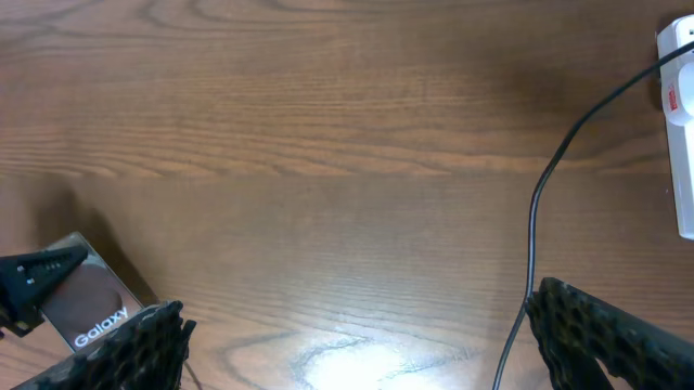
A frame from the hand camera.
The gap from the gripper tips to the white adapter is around 418 millimetres.
